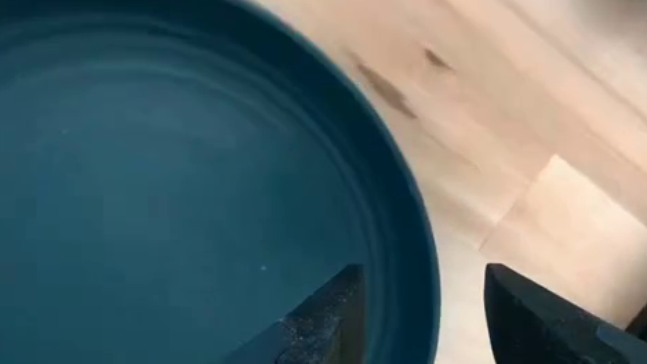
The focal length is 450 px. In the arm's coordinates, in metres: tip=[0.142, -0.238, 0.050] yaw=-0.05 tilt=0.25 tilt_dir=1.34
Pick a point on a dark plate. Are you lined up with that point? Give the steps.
Dark plate: pixel (180, 178)
Spot straight below the gripper: (412, 244)
Gap right in the picture ≈ -0.080 m
Gap up in the picture ≈ 0.021 m
Picture right, in the arm's axes = (cos(yaw), sin(yaw)) = (cos(-0.05), sin(-0.05)) = (0.999, -0.050)
Picture up, in the arm's axes = (-sin(yaw), cos(yaw)) = (0.050, 0.999)
Move = gap right * picture right + gap up * picture up = -0.080 * (0.999, -0.050) + 0.021 * (0.050, 0.999) = (-0.079, 0.025) m
New position = tip + move = (0.142, -0.238) + (-0.079, 0.025) = (0.063, -0.213) m
Length of the move = sqrt((-0.079)^2 + 0.025^2) = 0.083 m
Lined up (within 0.02 m)? 0.083 >= 0.02, so no
